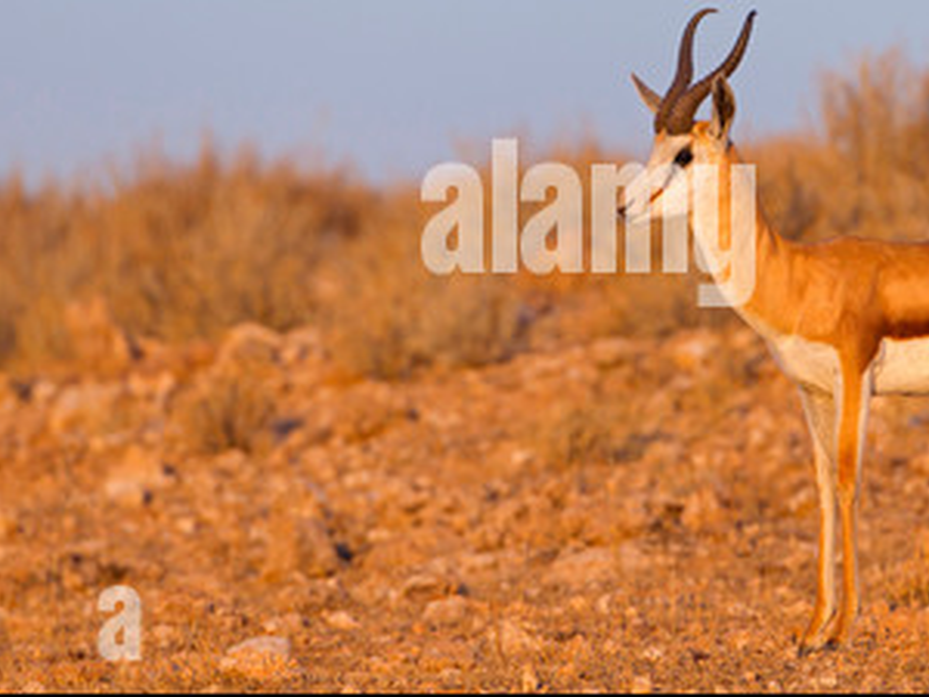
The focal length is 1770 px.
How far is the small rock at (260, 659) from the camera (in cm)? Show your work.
Opposite edges: (219, 663), (292, 651)
Actual size ≈ 28.2 cm
Size in pixels = √((292 − 219)² + (663 − 651)²) = 74 px
Distance = focal length × actual size ÷ size in pixels = 1770 × 28.2 ÷ 74 = 674.5 cm
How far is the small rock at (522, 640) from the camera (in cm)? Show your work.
Opposite edges: (497, 641), (543, 641)
Actual size ≈ 18.9 cm
Size in pixels = 543 − 497 = 46 px
Distance = focal length × actual size ÷ size in pixels = 1770 × 18.9 ÷ 46 = 727.2 cm
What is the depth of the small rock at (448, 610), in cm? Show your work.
Opposite edges: (422, 616), (468, 606)
Actual size ≈ 22.1 cm
Size in pixels = √((468 − 422)² + (616 − 606)²) = 47 px
Distance = focal length × actual size ÷ size in pixels = 1770 × 22.1 ÷ 47 = 832.3 cm
